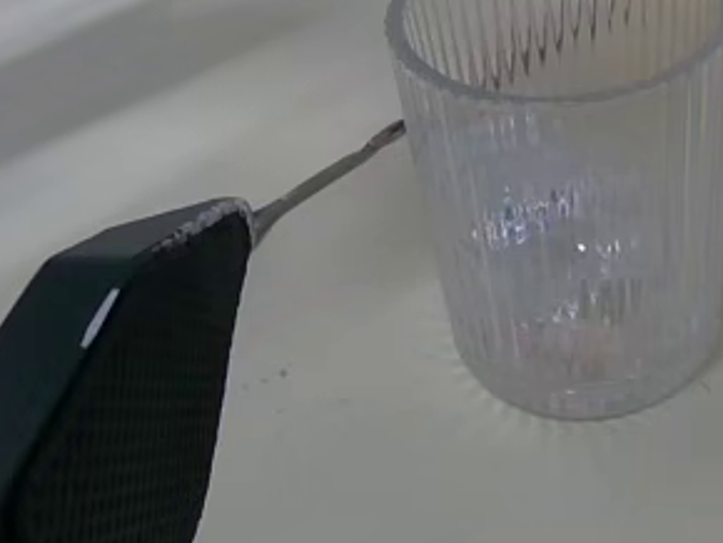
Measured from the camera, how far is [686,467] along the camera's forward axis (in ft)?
0.71

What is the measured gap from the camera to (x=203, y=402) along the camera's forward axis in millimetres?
92

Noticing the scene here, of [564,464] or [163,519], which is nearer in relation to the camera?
[163,519]

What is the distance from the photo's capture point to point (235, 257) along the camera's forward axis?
98mm

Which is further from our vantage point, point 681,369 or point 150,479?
point 681,369

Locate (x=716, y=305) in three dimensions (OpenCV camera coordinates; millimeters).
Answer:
(83, 8, 225)

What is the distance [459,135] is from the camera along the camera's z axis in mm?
180

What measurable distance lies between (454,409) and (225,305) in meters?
0.15

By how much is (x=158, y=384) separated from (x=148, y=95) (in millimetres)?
284

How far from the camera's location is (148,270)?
79 mm

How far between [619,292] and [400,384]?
0.07 meters

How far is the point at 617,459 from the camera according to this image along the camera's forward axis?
221 mm

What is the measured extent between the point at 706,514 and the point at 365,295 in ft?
0.34

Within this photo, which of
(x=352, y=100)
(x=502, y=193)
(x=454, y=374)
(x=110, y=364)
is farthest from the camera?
(x=352, y=100)

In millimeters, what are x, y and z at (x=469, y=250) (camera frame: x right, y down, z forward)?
(23, -5, 204)

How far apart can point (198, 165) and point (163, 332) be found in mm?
242

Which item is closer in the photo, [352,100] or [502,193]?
[502,193]

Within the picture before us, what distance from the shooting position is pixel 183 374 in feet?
0.28

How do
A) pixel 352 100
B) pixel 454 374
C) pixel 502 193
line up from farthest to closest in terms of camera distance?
pixel 352 100 → pixel 454 374 → pixel 502 193

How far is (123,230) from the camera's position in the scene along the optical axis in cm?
8.9

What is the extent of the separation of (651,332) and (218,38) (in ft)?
0.73

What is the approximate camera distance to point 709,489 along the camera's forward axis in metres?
0.21

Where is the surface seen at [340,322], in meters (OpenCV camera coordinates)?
(-0.005, 0.013, 0.264)
